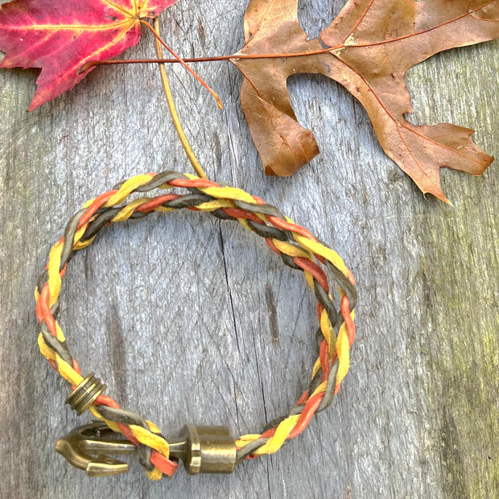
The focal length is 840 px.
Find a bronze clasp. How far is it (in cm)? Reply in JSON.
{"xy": [183, 448], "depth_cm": 18.8}
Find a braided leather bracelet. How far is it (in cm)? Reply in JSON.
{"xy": [194, 439], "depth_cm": 18.4}
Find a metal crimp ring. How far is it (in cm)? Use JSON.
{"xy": [85, 393], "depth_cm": 18.1}
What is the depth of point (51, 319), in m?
0.186
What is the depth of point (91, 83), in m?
0.212
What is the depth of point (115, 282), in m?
0.203
